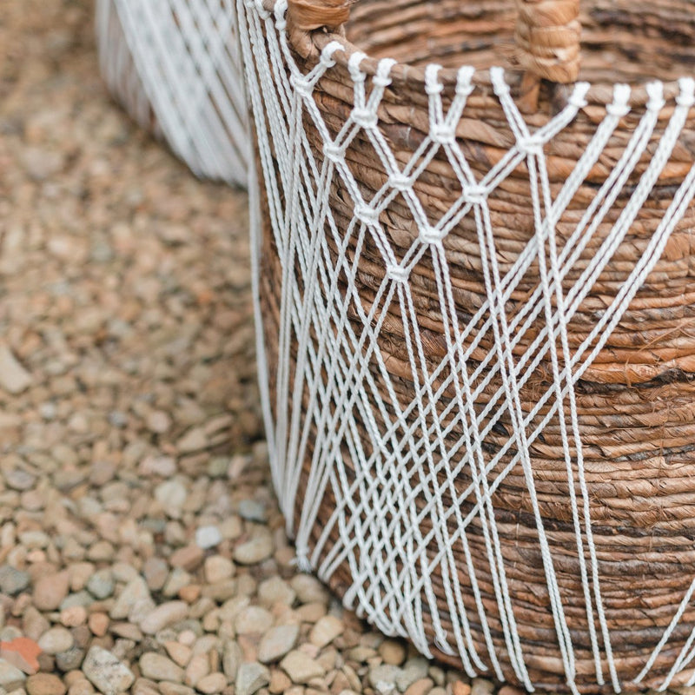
In the real world, the longest dimension of the pebble seen at (163, 616) is about 0.023 m.
